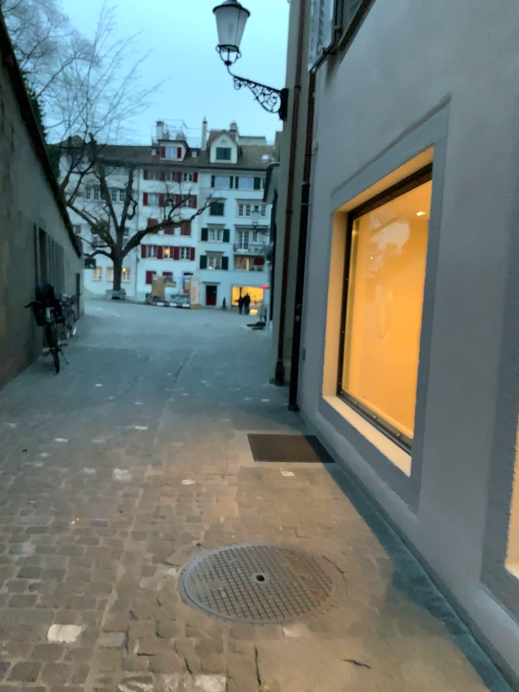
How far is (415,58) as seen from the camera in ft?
10.2

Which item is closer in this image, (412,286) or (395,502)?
(395,502)

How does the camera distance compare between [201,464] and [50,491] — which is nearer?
[50,491]

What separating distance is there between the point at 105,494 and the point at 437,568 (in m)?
1.97

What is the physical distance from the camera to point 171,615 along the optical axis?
2.34 meters

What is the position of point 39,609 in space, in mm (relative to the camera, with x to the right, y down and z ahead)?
(-857, 1027, 2305)

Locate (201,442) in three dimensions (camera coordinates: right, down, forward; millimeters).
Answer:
(-485, 803, 4915)

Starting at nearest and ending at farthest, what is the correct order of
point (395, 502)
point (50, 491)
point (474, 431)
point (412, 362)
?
point (474, 431) < point (395, 502) < point (50, 491) < point (412, 362)

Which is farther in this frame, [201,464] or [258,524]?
[201,464]

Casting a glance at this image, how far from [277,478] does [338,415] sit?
796 millimetres

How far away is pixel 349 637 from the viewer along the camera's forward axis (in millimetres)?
2236

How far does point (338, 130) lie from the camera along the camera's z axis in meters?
4.96

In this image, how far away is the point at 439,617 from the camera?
2370 mm

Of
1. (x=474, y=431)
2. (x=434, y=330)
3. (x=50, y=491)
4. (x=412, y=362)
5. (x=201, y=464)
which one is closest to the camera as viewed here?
(x=474, y=431)

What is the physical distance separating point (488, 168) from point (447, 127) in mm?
492

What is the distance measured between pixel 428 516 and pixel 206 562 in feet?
3.45

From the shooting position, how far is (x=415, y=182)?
11.3ft

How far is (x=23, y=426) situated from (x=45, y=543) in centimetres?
216

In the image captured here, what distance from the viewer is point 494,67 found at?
7.28 ft

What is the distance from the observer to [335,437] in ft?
15.0

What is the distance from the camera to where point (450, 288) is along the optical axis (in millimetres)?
2549

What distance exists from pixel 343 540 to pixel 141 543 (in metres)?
1.04

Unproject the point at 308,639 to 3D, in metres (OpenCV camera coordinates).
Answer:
(0.18, 1.09, 2.21)
